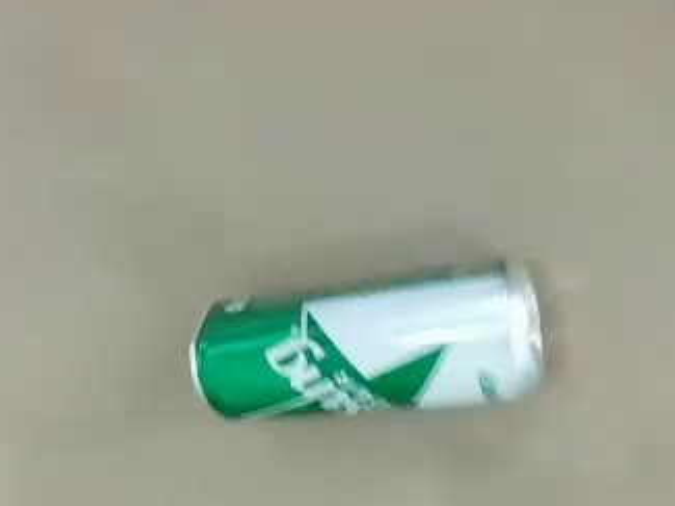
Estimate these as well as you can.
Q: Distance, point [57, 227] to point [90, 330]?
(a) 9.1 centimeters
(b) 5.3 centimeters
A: b
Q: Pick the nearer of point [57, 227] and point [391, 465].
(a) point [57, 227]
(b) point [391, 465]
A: b
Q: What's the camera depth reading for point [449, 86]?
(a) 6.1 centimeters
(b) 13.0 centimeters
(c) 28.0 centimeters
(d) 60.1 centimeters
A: c
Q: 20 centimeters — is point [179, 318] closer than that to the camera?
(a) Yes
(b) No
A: b
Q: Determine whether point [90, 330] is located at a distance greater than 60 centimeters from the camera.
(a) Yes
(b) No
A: b
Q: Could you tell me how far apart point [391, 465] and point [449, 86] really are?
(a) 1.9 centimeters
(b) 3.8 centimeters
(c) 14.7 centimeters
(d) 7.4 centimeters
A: c
